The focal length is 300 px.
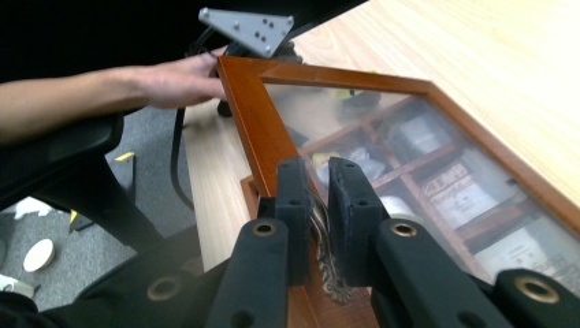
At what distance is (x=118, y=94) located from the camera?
0.338 meters

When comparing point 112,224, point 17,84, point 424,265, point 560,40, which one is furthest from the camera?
point 112,224

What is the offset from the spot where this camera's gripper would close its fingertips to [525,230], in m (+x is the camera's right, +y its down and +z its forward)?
(0.148, 0.035, 0.082)

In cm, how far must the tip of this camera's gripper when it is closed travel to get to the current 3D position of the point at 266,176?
4.2

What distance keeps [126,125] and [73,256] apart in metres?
0.839

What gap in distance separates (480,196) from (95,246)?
1599 millimetres

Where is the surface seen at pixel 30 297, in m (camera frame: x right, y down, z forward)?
(-1.153, 0.593, 1.320)

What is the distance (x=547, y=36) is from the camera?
0.331 metres

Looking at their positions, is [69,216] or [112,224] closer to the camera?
[112,224]

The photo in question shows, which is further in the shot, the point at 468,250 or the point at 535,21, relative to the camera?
the point at 535,21

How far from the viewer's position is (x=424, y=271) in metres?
0.059

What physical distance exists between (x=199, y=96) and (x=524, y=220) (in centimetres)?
31.2

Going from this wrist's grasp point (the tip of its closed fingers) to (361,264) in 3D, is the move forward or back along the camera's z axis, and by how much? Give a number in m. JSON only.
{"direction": "back", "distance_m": 0.029}

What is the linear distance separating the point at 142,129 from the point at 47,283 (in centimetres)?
90.4

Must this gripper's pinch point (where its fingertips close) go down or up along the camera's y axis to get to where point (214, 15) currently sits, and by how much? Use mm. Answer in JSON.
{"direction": "up", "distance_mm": 153}

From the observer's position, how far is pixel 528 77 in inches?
12.20

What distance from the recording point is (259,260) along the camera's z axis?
62 millimetres

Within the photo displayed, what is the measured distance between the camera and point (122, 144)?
176.7cm

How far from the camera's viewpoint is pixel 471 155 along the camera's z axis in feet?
0.774

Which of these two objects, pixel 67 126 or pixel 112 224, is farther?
pixel 112 224

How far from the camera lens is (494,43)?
350 mm

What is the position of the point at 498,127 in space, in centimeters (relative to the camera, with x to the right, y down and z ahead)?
(20.7, -3.6, 29.0)

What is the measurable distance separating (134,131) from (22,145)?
154.8 centimetres

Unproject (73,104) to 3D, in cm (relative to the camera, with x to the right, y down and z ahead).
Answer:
(-25.3, -7.1, 34.5)

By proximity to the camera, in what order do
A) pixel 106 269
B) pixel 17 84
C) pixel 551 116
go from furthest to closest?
pixel 106 269, pixel 17 84, pixel 551 116

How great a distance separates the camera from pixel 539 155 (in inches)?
10.37

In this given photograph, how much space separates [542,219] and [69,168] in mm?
470
